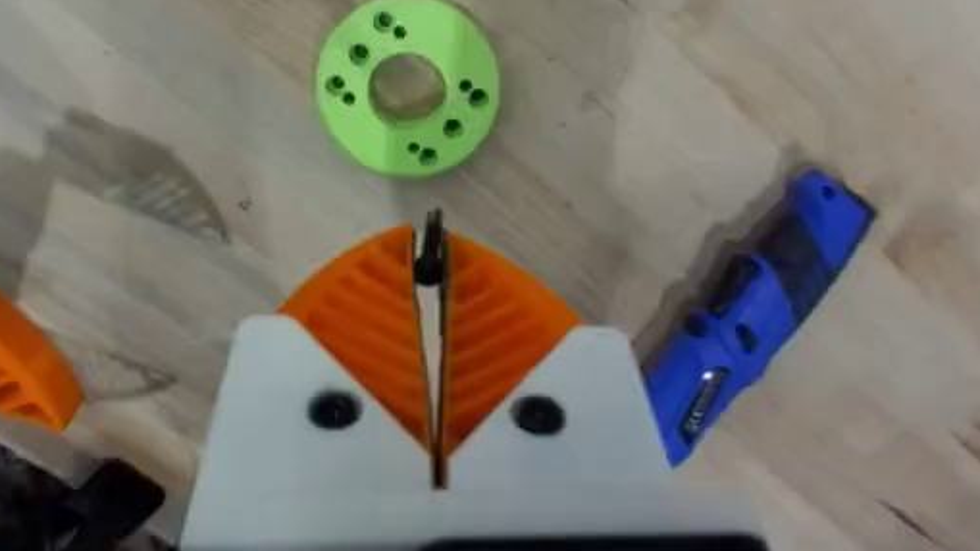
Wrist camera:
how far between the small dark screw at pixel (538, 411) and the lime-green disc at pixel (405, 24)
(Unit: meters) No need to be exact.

A string stretched from the small dark screw at pixel (538, 411) to the lime-green disc at pixel (405, 24) would measure 0.23 meters.

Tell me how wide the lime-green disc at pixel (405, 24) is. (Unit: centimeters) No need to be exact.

For the lime-green disc at pixel (405, 24), the width is 9 centimeters.

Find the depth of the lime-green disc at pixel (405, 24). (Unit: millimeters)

The lime-green disc at pixel (405, 24) is at a depth of 324 millimeters.

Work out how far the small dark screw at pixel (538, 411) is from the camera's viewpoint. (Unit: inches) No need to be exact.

The small dark screw at pixel (538, 411) appears at a camera distance of 5 inches.

